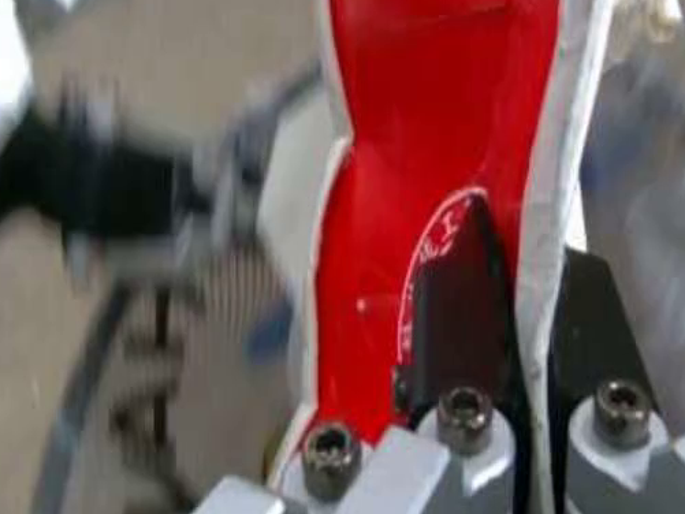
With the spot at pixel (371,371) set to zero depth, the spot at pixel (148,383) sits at 9.1 cm.
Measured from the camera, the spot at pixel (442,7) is 13.7 cm away.
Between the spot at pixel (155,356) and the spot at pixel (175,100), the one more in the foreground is the spot at pixel (155,356).
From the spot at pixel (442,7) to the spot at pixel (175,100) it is 88.3 cm.
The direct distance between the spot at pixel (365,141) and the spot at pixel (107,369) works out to 11.8 cm.
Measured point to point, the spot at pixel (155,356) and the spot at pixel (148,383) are 0.7 cm apart.
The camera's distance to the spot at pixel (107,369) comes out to 22.3 cm.
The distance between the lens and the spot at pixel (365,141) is 14.7 cm.
